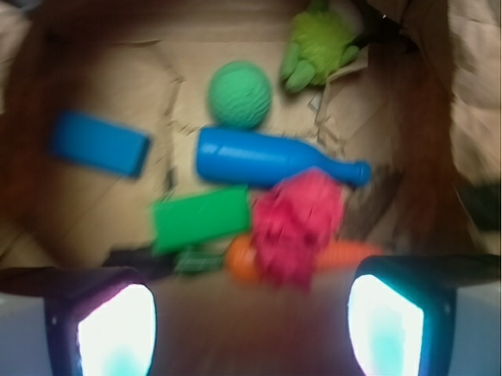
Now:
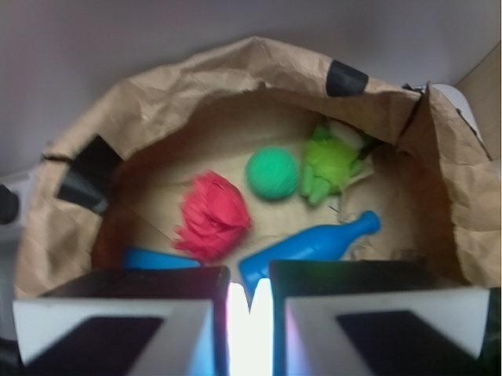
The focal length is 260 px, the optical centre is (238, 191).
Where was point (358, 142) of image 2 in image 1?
[358, 24]
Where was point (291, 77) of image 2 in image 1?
out of view
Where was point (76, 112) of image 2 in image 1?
out of view
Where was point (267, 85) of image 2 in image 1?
out of view
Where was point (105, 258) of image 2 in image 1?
[40, 122]
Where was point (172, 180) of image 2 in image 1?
[131, 41]
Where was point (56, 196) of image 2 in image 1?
out of view
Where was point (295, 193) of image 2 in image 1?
[273, 81]
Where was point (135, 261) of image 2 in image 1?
[72, 125]
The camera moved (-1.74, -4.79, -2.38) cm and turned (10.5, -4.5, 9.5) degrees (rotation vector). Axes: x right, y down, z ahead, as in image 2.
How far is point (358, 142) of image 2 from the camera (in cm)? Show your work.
Match in image 1: (358, 24)
Lens distortion: too large to triangulate
Estimated depth ≈ 17.8 cm
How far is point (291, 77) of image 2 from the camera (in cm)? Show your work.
Match in image 1: out of view, so can't triangulate
Estimated depth ≈ 13.4 cm
